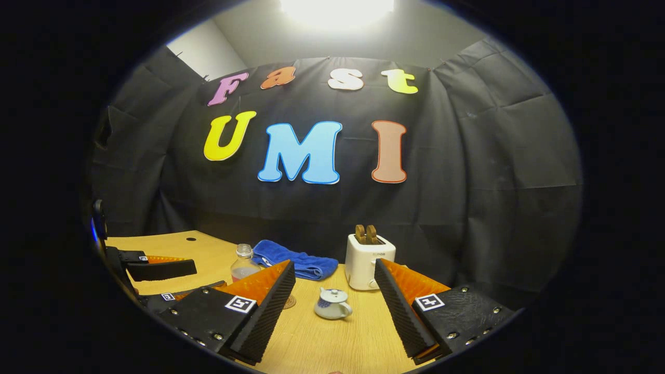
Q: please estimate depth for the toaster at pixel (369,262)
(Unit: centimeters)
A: That's 39.2cm.
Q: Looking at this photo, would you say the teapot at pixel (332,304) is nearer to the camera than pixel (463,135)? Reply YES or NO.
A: YES
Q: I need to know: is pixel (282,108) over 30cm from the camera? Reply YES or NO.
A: YES
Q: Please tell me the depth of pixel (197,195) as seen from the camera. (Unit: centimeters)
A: Close to 63.3cm.
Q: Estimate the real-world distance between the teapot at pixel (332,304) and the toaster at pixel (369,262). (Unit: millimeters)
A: Roughly 166mm in a straight line.
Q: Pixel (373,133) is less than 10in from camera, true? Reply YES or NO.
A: NO
